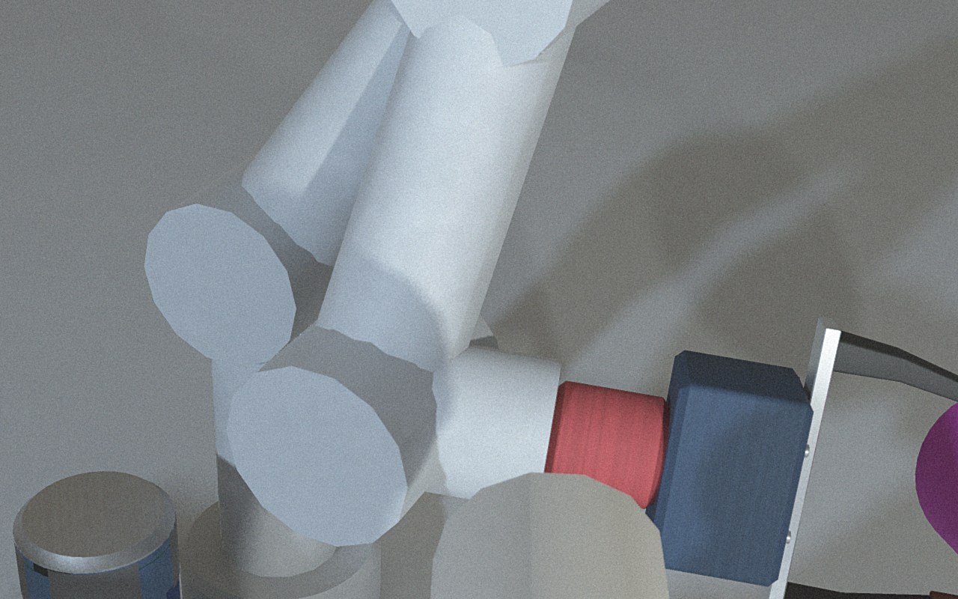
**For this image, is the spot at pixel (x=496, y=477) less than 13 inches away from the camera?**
No

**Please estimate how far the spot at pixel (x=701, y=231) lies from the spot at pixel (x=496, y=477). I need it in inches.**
24.4

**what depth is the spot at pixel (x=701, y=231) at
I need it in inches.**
45.5

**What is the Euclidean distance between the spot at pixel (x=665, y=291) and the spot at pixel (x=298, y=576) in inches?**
16.5

